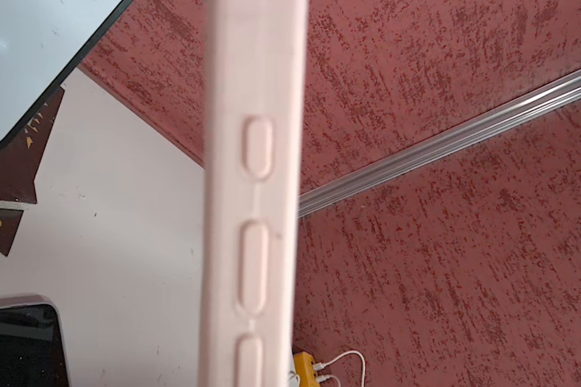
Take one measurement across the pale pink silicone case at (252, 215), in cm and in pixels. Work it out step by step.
Physical span ≈ 1.1 cm
Edge pixels: (205, 214), (296, 216)
Apparent span = √((296 − 205)² + (216 − 214)²) = 91 px
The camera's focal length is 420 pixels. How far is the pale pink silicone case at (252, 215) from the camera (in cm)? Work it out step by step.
Depth = focal length × physical span ÷ apparent span = 420 × 1.1 ÷ 91 = 5.1 cm
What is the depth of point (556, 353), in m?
0.65
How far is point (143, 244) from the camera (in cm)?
51.9
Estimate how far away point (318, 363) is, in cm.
82.3
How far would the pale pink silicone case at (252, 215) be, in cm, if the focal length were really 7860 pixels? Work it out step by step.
Depth = focal length × physical span ÷ apparent span = 7860 × 1.1 ÷ 91 = 95.0 cm
